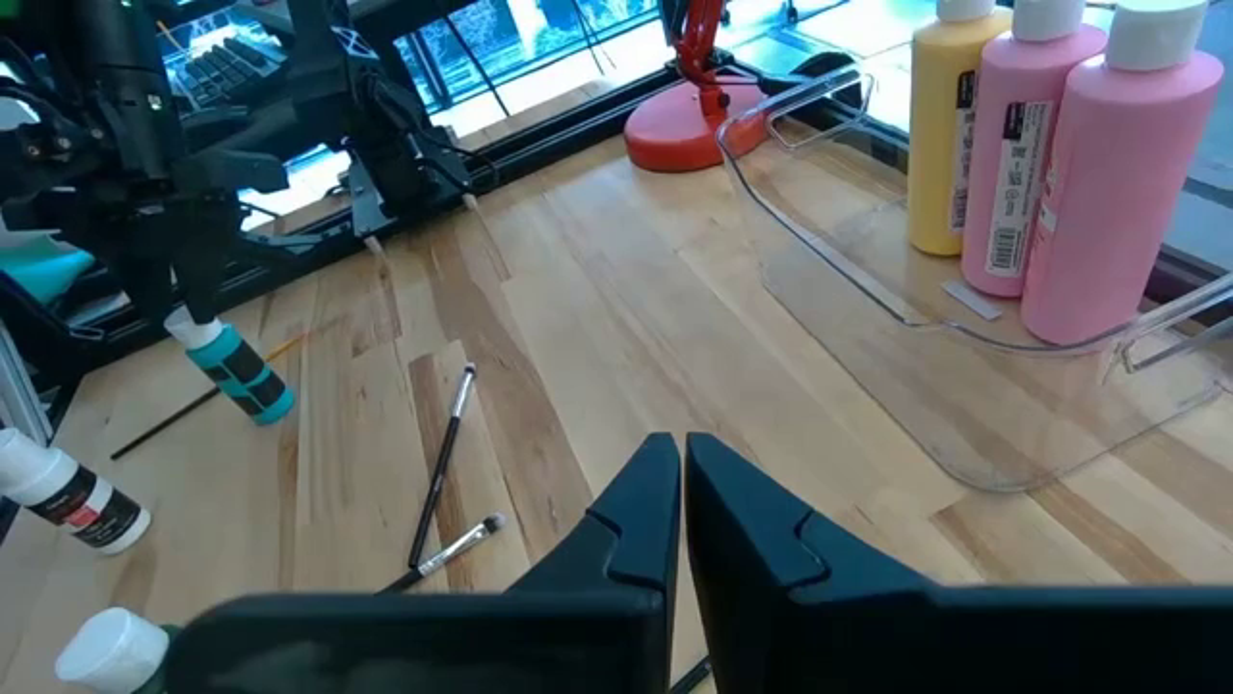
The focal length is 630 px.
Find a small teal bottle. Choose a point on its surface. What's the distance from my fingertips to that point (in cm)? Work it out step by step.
Where the fingertips would meet: at (688, 453), depth ≈ 10.9 cm
Small teal bottle: at (220, 353), depth ≈ 42.4 cm
Ahead = object depth - fingertip depth = 42.4 - 10.9 = 31.5 cm
Right of the fingertips ≈ -29.0 cm
Down from the fingertips ≈ -1.4 cm
Total distance = sqrt(ahead^2 + right^2 + down^2) = sqrt(31.5^2 + (-29.0)^2 + (-1.4)^2) = 42.8 cm
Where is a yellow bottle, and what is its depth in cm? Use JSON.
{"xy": [948, 41], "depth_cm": 31.4}
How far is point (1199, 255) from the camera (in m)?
0.327
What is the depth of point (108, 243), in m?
0.382
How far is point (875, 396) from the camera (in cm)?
34.1
